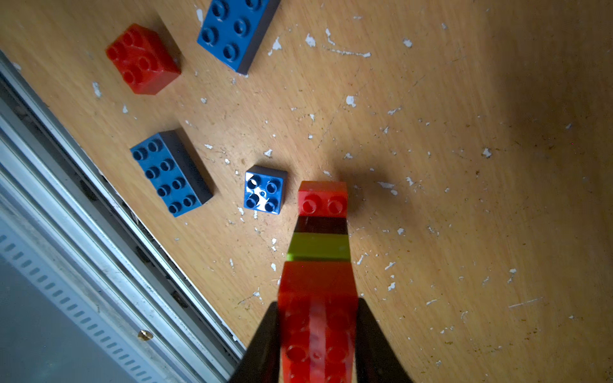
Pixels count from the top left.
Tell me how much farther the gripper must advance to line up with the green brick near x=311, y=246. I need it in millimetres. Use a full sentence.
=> Depth-wise, along the approach, the green brick near x=311, y=246 lies in front of the fingers by 20 millimetres.
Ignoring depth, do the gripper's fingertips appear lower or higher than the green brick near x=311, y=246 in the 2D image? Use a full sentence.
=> The gripper's fingertips are lower in the 2D image.
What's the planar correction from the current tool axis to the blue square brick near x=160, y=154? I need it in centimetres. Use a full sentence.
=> To center the blue square brick near x=160, y=154 on the tool axis, the gripper moves 12.2 centimetres left and 3.4 centimetres up.
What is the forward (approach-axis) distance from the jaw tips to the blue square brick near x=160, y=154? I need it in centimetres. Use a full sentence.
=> The blue square brick near x=160, y=154 lies ahead of the gripper tips, along the gripper axis, by 10.3 centimetres.
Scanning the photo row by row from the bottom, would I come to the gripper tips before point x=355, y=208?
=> Yes.
